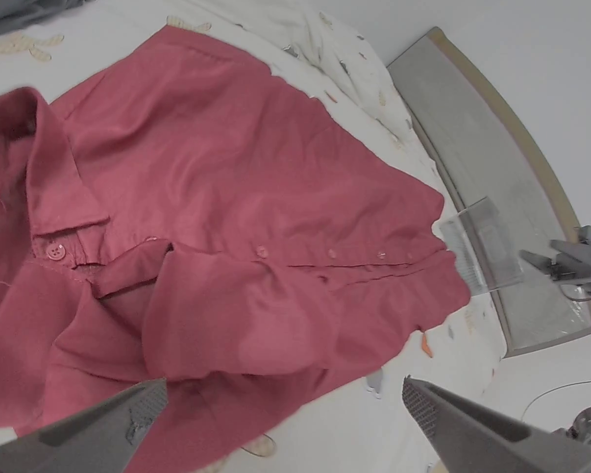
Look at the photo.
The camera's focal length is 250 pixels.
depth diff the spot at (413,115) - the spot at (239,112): 0.890 m.
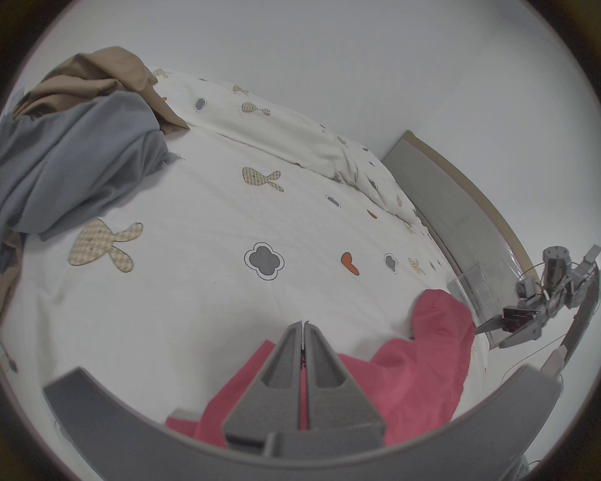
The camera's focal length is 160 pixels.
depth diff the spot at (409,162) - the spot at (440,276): 0.481 m.
